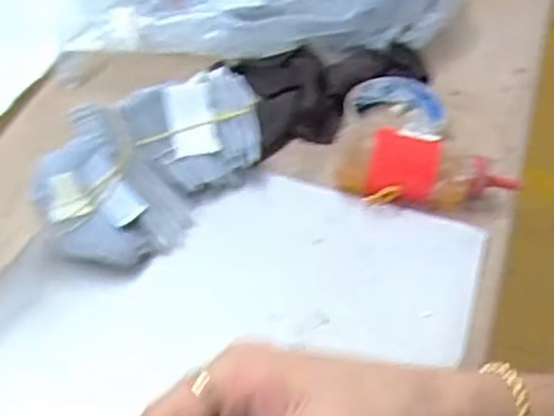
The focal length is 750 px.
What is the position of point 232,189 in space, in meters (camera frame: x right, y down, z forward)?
(-0.033, -0.014, 0.562)

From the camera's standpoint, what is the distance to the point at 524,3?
807 millimetres

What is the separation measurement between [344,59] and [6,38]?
808 millimetres

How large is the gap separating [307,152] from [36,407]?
0.282m

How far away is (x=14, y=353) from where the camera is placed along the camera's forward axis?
47.8 centimetres

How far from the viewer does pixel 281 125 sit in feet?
2.086

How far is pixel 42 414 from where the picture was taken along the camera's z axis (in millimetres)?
487

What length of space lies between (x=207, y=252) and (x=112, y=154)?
0.096m

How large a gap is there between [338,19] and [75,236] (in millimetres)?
307

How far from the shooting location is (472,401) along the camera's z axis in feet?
0.936

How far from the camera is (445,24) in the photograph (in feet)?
2.389

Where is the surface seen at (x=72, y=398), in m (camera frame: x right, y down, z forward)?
(-0.136, 0.127, 0.494)

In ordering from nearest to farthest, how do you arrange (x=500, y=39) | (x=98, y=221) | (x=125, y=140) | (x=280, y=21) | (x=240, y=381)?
1. (x=240, y=381)
2. (x=98, y=221)
3. (x=125, y=140)
4. (x=280, y=21)
5. (x=500, y=39)

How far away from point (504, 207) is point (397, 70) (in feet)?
0.615

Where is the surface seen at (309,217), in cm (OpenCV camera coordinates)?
(2.4, 0.7, 55.1)

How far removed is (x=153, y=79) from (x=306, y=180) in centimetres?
18.9

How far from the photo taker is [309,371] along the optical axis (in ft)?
0.889

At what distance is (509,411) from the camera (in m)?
0.291

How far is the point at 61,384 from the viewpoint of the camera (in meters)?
0.491

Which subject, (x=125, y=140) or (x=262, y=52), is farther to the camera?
(x=262, y=52)

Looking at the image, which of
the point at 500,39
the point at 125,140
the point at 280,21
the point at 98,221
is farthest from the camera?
the point at 500,39

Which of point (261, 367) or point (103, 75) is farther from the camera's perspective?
point (103, 75)

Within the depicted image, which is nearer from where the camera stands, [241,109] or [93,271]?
[93,271]
